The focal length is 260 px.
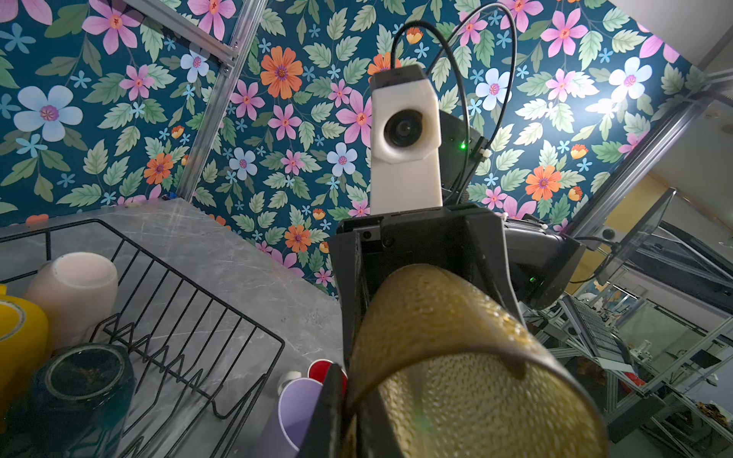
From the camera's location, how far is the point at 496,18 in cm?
60.4

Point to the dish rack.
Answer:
(190,285)

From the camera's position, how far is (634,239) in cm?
56.6

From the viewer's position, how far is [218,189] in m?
0.80

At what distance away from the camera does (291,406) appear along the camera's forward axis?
1.115 ft

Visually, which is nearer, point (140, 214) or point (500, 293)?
point (500, 293)

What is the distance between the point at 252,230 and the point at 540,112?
86.1 centimetres

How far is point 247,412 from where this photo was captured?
0.29 meters

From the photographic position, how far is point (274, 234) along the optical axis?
820 mm

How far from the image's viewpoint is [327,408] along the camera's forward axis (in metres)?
0.07

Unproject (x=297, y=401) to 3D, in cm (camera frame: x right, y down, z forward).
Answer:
(-7.2, 21.4, 34.5)

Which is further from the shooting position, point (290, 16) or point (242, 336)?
point (290, 16)

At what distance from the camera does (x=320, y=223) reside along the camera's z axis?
0.79 m

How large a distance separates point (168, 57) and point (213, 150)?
0.27 meters

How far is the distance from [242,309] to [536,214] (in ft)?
2.58

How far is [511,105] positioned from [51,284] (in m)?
0.88

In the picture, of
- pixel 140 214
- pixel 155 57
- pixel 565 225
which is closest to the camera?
pixel 155 57

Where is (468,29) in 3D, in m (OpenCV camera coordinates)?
(0.282, -0.457, 0.617)
